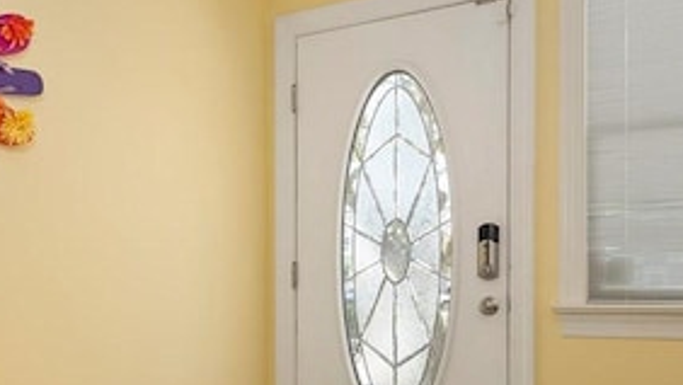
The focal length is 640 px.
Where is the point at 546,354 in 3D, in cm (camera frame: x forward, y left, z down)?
(227, -77, 61)

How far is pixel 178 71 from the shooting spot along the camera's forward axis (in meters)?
2.58

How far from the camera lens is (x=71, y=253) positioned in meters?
2.09

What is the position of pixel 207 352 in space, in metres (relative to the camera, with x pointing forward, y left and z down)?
(2.57, 0.54, 0.66)

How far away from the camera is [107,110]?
2.27 m

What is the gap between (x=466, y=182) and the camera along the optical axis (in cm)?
250

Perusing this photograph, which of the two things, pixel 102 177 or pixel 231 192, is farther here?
pixel 231 192

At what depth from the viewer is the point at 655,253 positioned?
7.07 feet

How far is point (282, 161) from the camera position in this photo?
9.67 feet

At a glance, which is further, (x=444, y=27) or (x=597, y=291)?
(x=444, y=27)

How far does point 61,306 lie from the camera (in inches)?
80.2

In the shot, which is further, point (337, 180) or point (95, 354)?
point (337, 180)

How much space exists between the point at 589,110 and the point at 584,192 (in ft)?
1.00

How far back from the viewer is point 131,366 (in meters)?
2.24

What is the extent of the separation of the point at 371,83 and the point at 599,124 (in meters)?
0.96

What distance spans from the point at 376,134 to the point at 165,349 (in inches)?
48.2

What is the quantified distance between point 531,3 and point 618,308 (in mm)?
1186

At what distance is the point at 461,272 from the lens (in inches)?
97.0

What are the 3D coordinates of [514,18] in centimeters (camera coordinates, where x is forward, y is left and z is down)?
(248, -67, -65)

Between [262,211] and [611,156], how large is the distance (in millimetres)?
1523

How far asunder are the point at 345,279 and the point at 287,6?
4.21 feet
